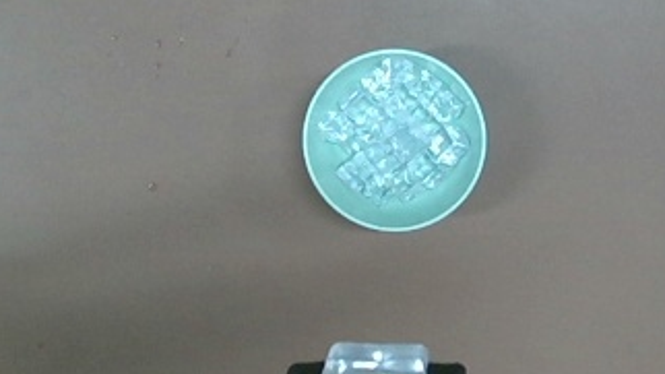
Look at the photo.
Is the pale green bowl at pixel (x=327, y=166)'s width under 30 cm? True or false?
true

